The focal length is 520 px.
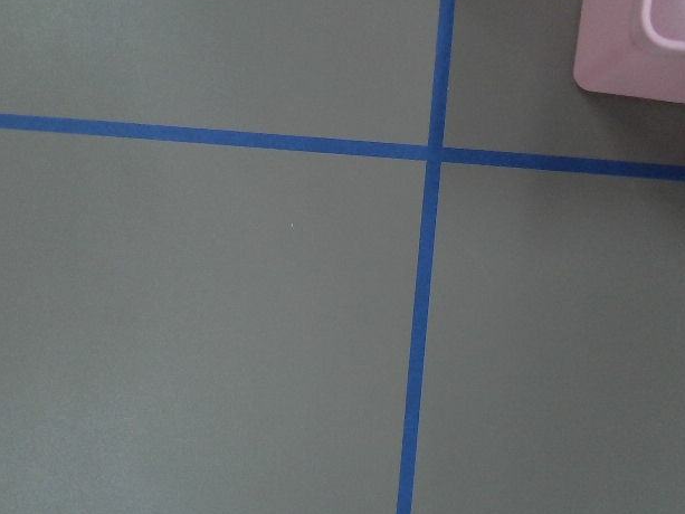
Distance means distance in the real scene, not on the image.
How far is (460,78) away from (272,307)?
0.638 feet

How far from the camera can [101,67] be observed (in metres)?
0.342

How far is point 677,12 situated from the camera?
0.331 m

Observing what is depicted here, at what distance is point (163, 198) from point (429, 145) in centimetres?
17.9

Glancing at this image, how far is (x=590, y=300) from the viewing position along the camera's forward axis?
0.343 m

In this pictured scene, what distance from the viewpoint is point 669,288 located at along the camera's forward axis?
342 mm

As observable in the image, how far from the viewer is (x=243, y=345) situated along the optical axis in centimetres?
34.9

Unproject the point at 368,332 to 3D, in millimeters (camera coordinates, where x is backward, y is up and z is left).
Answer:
(-347, -50, -17)

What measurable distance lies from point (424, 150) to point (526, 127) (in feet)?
0.223

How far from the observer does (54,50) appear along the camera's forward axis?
0.342 m

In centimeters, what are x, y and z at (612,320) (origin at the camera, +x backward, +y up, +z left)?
(-34.4, -4.2, -17.8)

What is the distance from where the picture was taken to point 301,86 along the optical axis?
340 mm

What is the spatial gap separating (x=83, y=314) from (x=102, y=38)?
0.602 feet

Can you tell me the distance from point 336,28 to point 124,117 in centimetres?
15.1

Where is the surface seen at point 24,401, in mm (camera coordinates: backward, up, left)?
(-353, -99, 218)

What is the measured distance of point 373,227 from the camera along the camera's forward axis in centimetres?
34.4

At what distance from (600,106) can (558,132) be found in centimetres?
3.2

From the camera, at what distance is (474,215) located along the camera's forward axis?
34.2 centimetres
